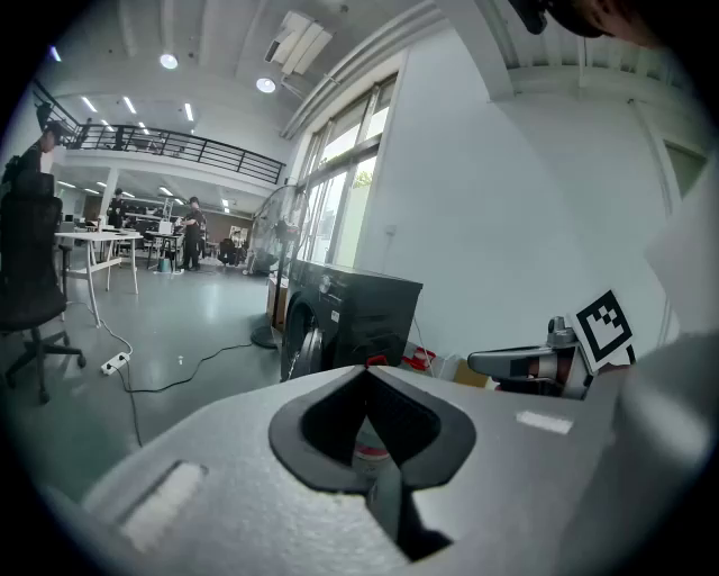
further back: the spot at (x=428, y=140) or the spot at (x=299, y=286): The spot at (x=428, y=140)
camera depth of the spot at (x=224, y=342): 1.2m
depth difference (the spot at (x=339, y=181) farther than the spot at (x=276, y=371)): 1.6m
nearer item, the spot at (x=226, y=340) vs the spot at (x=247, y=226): The spot at (x=226, y=340)
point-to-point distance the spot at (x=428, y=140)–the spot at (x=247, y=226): 6.2m
